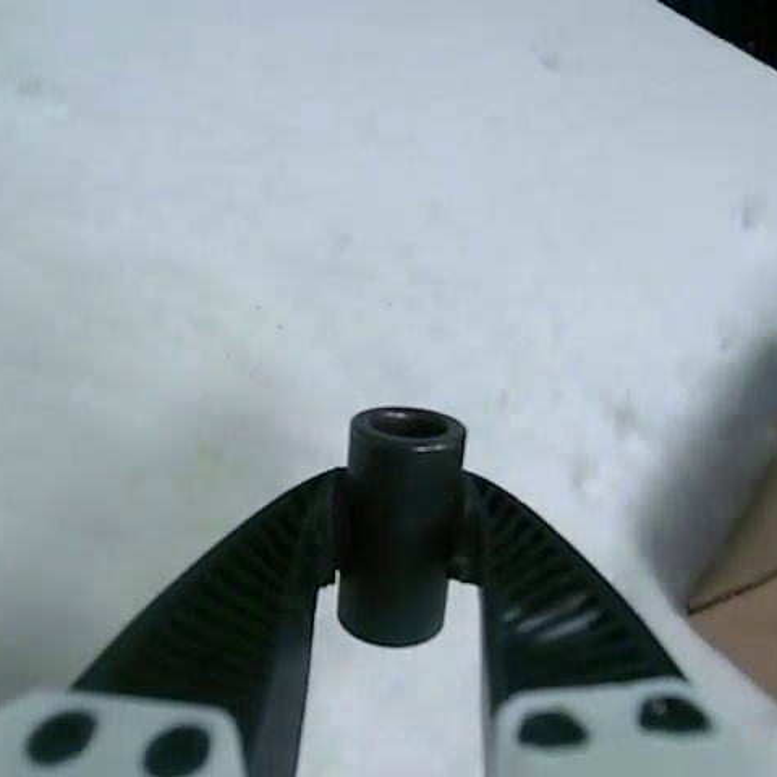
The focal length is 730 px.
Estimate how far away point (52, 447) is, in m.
0.208
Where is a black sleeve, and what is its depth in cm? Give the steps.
Pixel: (402, 522)
Opposite edges: (392, 647), (407, 409)
Size in the image = √((407 - 392)² + (647 - 409)²) = 238 px
True size ≈ 4.1 cm
Depth = focal length × true size / size in the image = 730 × 4.1 / 238 = 12.6 cm
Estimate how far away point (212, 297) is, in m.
0.247
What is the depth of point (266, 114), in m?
0.302
